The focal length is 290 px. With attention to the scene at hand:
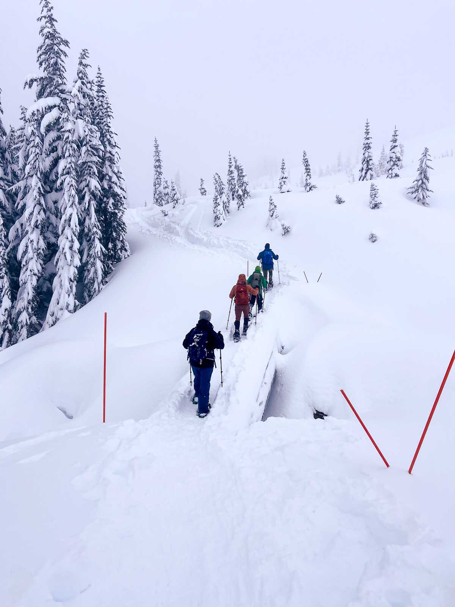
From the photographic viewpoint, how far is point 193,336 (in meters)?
6.23

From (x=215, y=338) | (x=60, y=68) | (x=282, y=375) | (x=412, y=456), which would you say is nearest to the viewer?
(x=412, y=456)

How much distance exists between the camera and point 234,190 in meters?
44.2

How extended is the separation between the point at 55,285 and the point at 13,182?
10.5 m

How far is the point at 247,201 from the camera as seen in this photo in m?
39.8

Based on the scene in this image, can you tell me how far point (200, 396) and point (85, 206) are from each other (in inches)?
718

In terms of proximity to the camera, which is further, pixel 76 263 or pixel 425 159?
pixel 425 159

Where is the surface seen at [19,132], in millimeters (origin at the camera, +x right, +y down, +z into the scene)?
(-14540, -11990, 20000)

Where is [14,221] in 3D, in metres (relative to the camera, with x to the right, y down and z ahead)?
(-15.89, -6.09, 21.28)

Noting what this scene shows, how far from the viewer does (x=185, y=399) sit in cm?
700

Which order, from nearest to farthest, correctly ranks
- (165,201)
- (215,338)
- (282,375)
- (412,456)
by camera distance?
(412,456)
(215,338)
(282,375)
(165,201)

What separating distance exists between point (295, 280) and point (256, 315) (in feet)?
27.7

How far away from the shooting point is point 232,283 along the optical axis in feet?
58.0

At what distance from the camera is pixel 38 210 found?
708 inches

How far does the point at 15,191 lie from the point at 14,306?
325 inches

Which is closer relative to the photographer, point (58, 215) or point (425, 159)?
point (58, 215)

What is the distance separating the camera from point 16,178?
22266 mm

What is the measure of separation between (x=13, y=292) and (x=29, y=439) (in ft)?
62.4

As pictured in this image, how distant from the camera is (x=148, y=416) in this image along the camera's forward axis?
6574 millimetres

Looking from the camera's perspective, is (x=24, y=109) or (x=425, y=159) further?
(x=425, y=159)

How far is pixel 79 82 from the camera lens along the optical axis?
18.3 m

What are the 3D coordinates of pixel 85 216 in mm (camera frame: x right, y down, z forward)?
(-9865, -6088, 19891)

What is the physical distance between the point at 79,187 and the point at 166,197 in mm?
42805
